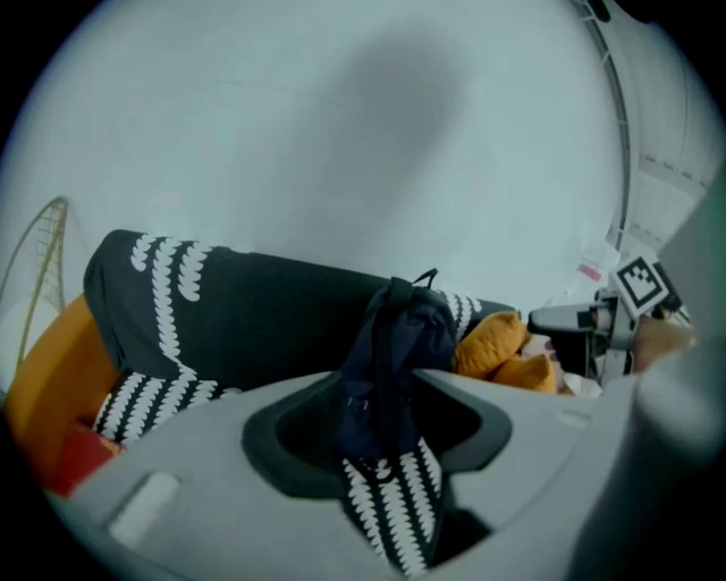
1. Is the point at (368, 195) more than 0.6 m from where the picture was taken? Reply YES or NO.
NO
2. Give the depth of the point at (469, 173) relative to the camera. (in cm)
33.0 cm
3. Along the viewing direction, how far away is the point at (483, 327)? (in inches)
14.2 in
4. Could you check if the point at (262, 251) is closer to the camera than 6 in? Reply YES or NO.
NO
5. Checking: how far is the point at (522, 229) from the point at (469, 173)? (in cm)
31.9 cm
